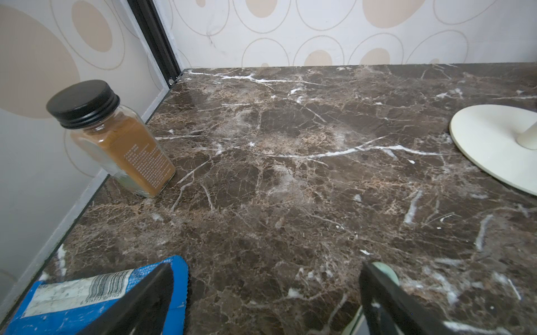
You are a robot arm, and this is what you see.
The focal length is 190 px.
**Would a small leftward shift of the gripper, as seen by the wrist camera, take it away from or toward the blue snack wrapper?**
toward

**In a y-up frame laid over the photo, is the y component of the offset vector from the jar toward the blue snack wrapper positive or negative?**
negative

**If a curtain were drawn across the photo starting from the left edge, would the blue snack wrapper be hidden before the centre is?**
yes

